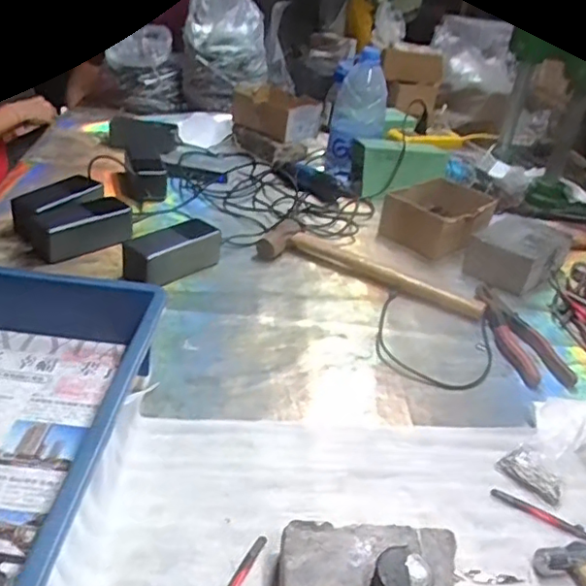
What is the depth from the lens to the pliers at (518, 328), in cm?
79.0
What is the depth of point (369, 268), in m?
0.819
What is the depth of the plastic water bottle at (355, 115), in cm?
118.1
